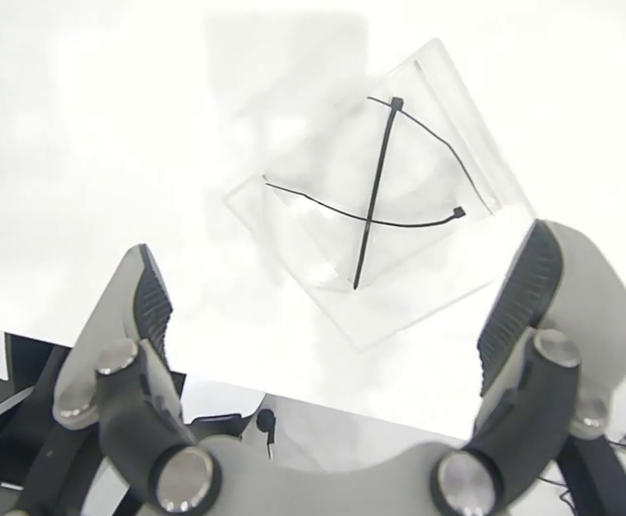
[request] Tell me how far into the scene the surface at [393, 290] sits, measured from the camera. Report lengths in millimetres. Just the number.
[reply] 203
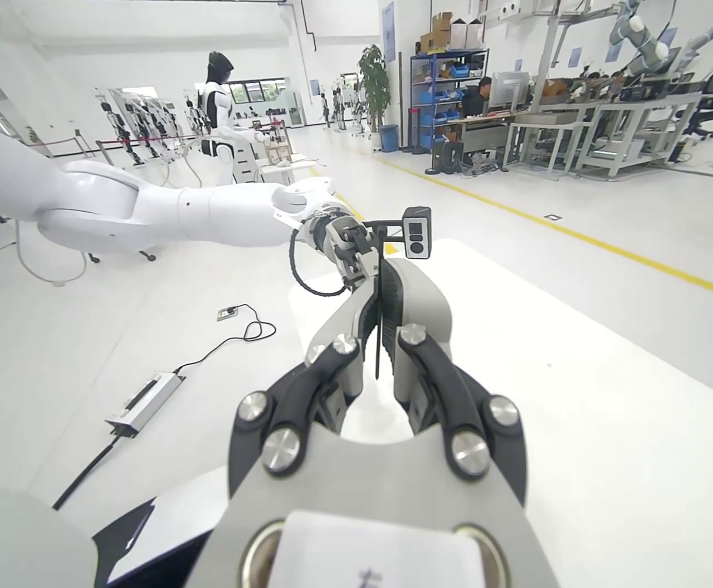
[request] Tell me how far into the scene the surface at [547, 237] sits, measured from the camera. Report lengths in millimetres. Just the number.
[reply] 2140
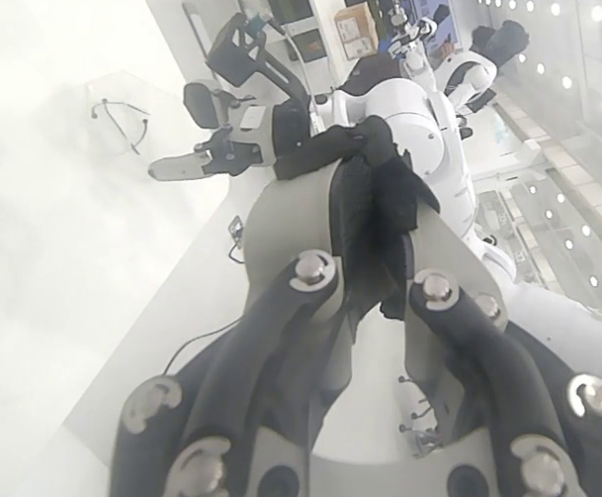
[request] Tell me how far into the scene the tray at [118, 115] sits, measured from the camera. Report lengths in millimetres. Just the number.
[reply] 510
